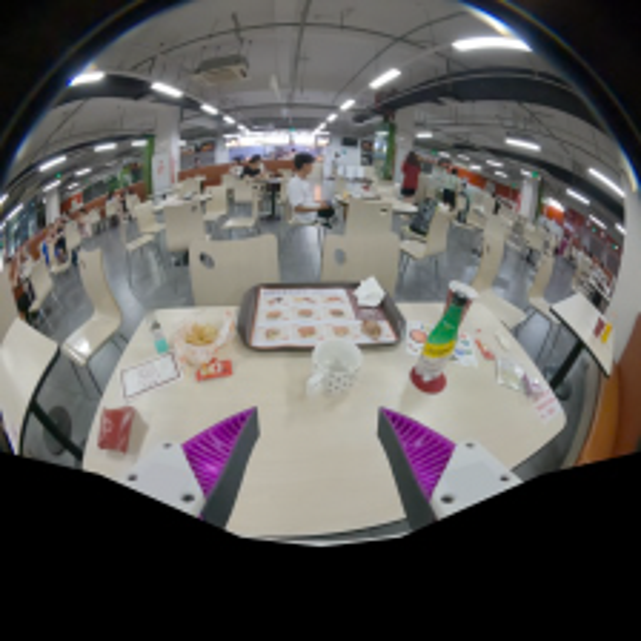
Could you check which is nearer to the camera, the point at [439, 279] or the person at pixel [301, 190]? The person at pixel [301, 190] is closer.
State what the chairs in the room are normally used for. Sitting on
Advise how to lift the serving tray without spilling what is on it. Keep it level
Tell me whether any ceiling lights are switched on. Yes, several ceiling lights are on.
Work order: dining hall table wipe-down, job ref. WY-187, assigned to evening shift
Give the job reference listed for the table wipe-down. WY-187
